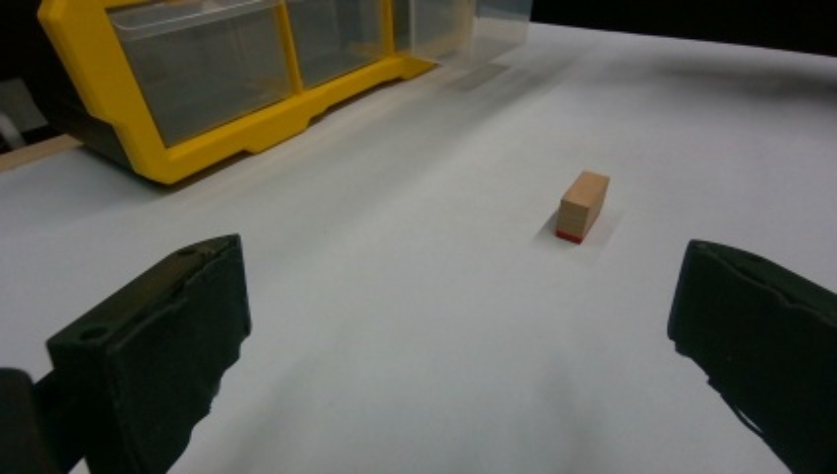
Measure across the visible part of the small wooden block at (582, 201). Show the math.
Physical size ~ 4.0 cm
Opposite edges: (569, 240), (592, 173)
Size in the image = sqrt((592 - 569)**2 + (240 - 173)**2) = 71 px
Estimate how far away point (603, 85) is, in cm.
41.4
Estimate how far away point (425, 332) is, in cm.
18.7
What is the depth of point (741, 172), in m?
0.284
